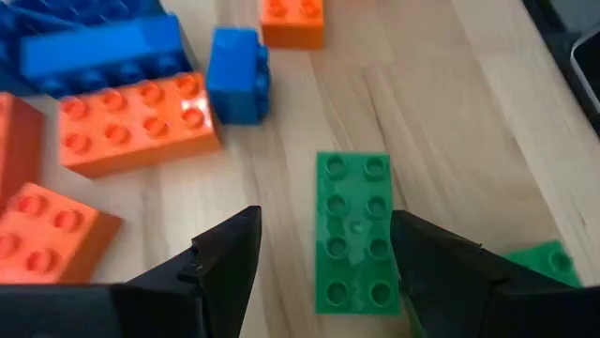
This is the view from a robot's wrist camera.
Prompt: Please compute the straight-line distance between the spot at [59, 237] and the spot at [67, 124]. (in cm) A rough figure will do.
Response: 5

Prompt: Compare the depth of the spot at [150, 237] and the spot at [577, 60]. Which is farther?
Response: spot at [577, 60]

Prompt: Depth to the spot at [67, 124], please. (in cm) A rough figure will do.
Response: 13

